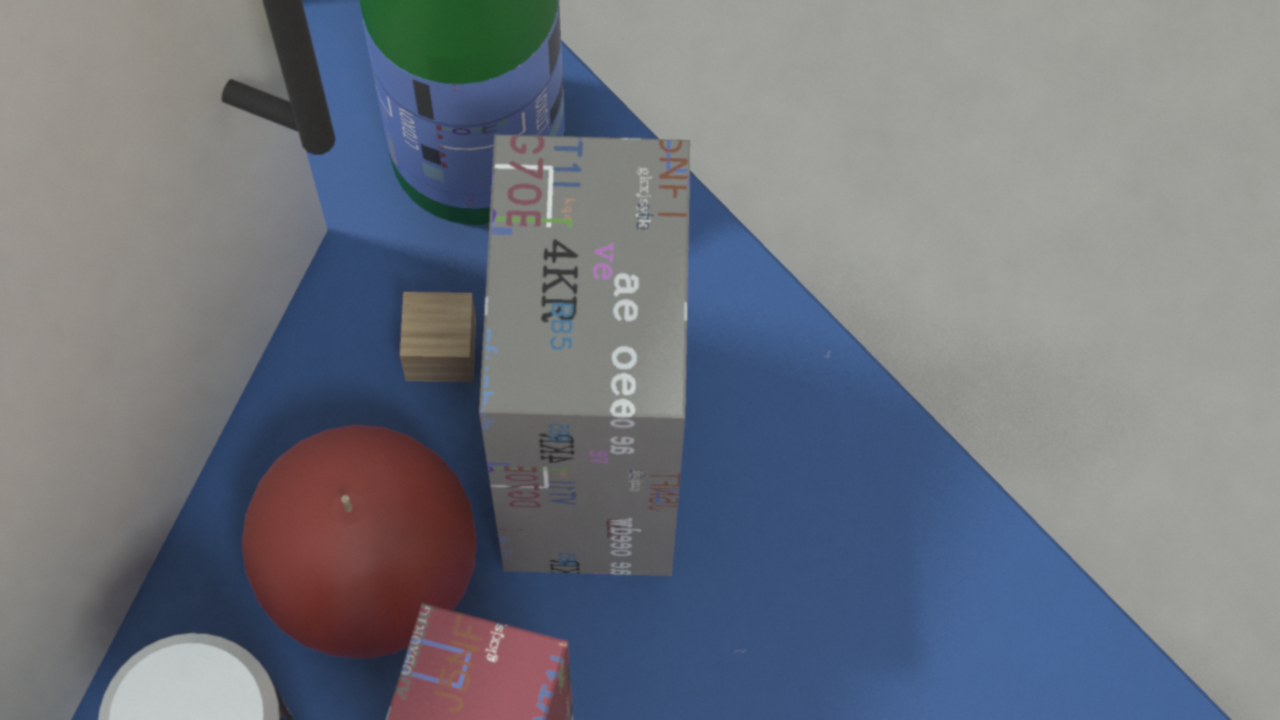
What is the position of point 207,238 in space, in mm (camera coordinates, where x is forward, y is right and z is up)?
(753, -141, 40)

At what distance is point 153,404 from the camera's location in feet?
2.509

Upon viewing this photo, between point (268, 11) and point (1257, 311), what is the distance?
1134 mm

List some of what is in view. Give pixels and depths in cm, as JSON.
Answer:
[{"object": "block", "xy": [438, 336], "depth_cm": 83.9}]

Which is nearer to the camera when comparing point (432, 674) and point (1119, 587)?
point (432, 674)

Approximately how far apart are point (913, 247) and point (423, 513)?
93.2cm

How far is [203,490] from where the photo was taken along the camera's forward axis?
843mm

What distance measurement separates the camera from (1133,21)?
172.3cm

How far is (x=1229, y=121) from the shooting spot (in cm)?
169.3

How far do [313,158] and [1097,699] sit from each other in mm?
357

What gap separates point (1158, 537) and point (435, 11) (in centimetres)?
95.3

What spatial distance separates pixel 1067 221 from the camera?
1.662 m

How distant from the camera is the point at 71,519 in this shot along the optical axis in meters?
0.732

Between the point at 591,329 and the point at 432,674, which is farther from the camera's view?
the point at 591,329

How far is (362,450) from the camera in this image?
0.777 metres

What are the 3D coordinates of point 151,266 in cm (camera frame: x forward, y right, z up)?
(71.4, -15.1, 2.9)

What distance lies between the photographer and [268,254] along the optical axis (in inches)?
32.31

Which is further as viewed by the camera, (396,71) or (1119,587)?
(1119,587)
